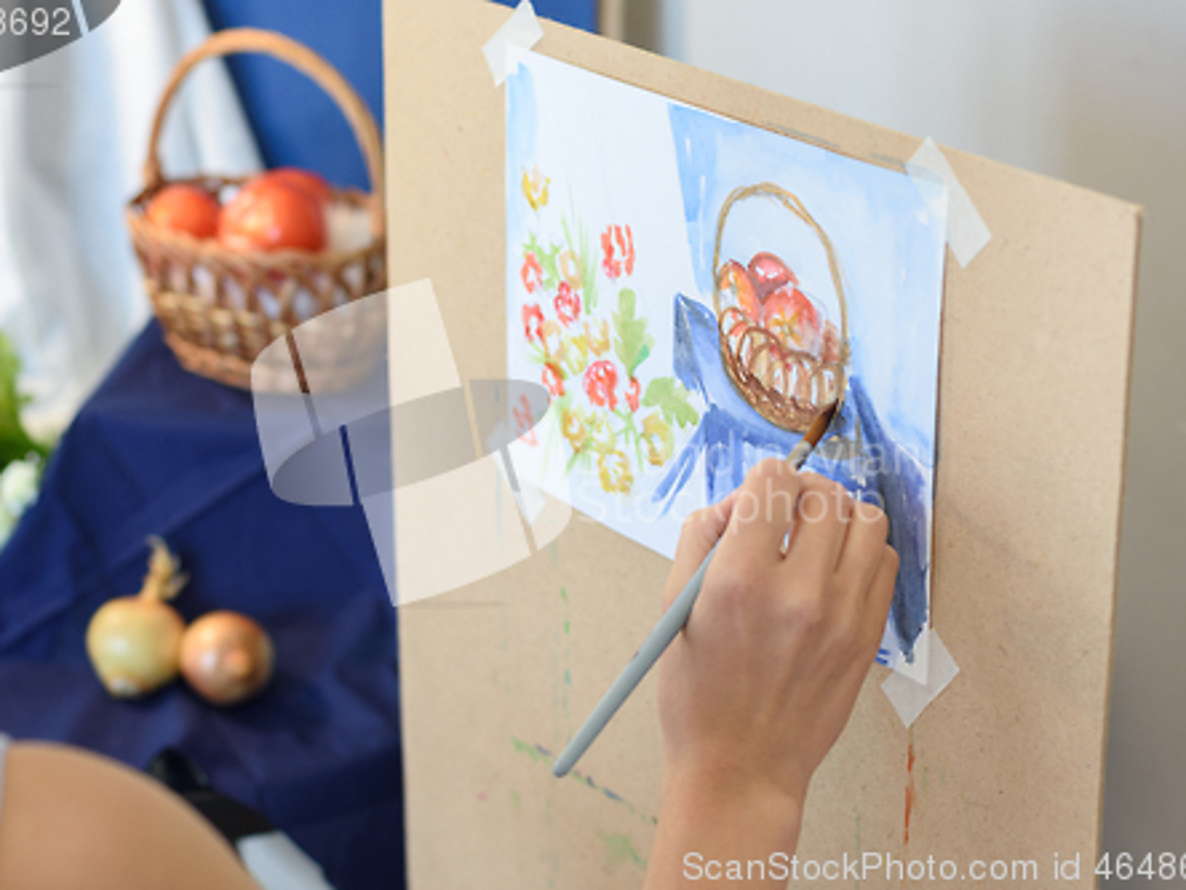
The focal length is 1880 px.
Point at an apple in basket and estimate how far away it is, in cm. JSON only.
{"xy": [273, 215], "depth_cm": 149.5}
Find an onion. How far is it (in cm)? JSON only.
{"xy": [140, 632], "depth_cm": 149.9}
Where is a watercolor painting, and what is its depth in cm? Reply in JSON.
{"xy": [719, 316], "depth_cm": 92.0}
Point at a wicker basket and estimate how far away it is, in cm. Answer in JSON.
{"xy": [255, 281], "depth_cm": 147.1}
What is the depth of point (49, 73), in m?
1.834
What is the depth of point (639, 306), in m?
0.955
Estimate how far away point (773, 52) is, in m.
1.107
